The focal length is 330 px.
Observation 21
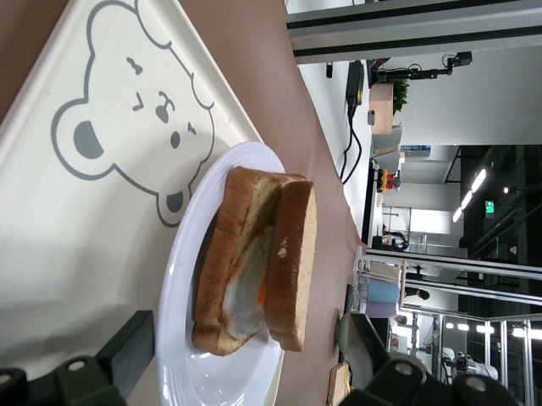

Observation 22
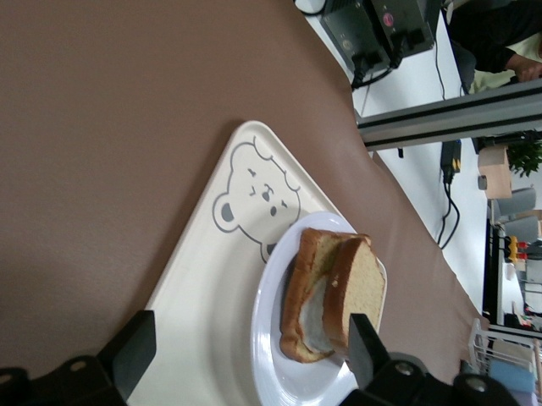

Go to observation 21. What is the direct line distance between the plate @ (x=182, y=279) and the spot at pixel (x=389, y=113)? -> approx. 146.6 centimeters
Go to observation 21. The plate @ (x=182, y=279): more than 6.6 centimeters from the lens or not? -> yes
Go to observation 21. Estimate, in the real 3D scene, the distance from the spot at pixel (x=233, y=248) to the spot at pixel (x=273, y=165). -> approx. 10.0 centimeters
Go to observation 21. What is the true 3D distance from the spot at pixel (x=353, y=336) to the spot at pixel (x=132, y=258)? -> approx. 12.1 centimeters
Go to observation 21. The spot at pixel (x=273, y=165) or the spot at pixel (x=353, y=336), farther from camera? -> the spot at pixel (x=273, y=165)
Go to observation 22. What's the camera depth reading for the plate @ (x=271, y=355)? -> approx. 29.9 centimeters
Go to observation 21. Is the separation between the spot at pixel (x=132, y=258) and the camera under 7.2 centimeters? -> no
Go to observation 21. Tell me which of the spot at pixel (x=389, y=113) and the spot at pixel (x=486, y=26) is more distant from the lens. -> the spot at pixel (x=389, y=113)
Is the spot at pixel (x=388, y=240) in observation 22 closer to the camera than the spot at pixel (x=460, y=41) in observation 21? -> no
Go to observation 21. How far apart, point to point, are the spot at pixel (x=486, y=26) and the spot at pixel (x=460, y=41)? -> approx. 2.2 centimeters
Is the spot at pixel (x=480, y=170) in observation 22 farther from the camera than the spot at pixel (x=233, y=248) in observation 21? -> yes
